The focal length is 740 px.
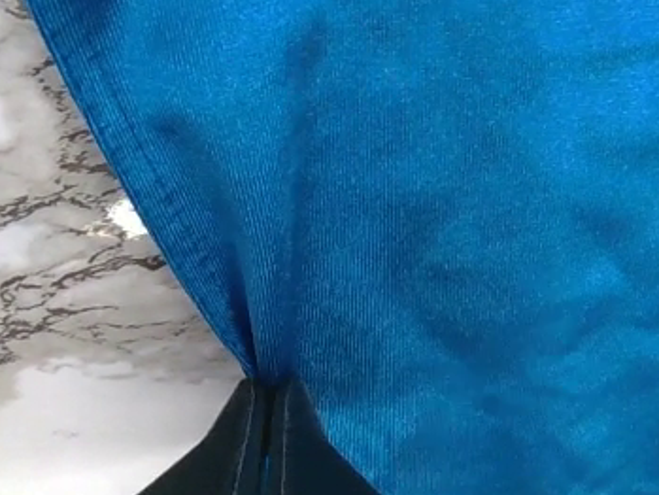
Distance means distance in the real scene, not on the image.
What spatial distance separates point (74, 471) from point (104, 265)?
0.174 ft

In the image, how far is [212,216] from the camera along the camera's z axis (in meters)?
0.131

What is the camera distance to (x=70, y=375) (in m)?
0.145

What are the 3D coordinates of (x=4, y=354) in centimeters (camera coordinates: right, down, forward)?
(-6.4, 2.1, 14.2)

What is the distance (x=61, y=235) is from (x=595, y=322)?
0.348ft

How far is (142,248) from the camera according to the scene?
0.133m

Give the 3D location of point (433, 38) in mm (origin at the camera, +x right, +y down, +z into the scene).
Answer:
(17, -34, 124)

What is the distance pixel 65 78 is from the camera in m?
0.118

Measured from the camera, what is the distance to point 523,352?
0.503 ft

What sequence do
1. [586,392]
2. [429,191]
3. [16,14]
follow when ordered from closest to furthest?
[16,14] → [429,191] → [586,392]

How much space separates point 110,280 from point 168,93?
0.037 metres

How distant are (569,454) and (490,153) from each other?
0.078 meters

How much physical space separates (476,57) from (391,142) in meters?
0.020

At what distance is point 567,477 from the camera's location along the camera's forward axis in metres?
0.171

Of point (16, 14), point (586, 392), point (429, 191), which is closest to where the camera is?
point (16, 14)

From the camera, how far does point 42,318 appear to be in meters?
0.139

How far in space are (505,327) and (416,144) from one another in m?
0.044

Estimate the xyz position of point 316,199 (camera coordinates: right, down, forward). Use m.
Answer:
(-0.002, -0.008, 0.134)

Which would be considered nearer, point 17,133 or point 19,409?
point 17,133

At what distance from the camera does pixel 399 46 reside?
0.406 feet

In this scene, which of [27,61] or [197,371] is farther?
[197,371]

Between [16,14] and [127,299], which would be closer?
[16,14]

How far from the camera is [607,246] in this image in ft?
0.475
